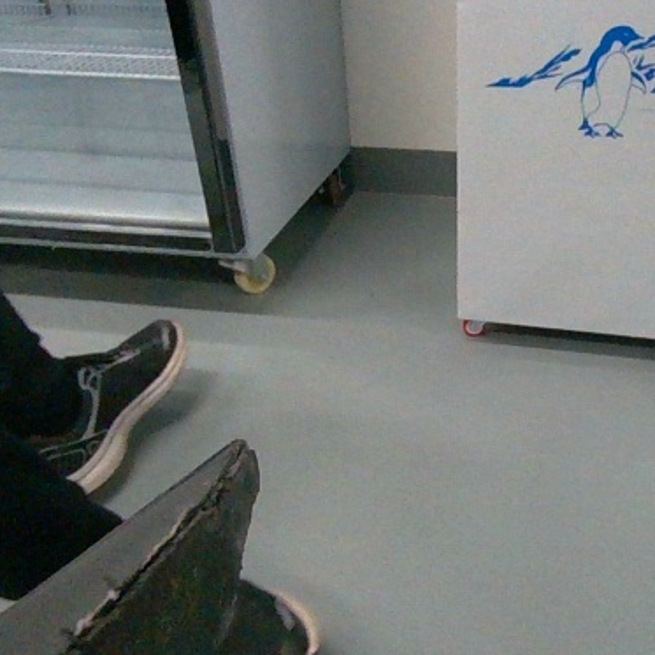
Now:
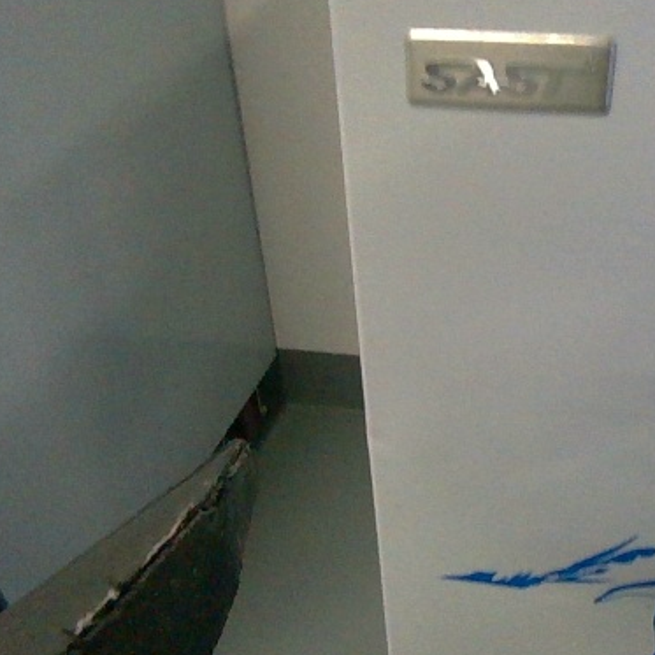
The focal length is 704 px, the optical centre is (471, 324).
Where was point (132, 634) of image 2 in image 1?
on the gripper
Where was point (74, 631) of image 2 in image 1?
on the gripper
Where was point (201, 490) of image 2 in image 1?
on the gripper
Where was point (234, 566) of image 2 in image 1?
on the gripper
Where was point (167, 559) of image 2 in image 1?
on the gripper
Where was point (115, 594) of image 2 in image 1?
on the gripper
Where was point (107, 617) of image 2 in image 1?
on the gripper
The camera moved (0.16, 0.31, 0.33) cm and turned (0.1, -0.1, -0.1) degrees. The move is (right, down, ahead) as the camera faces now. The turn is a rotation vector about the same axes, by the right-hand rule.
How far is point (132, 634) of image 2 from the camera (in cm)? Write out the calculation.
In image 1: it moves with the camera, so can't triangulate
Depth by eye ≈ 7.0 cm
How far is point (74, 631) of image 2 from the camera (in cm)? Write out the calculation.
In image 1: it moves with the camera, so can't triangulate
Depth by eye ≈ 6.3 cm
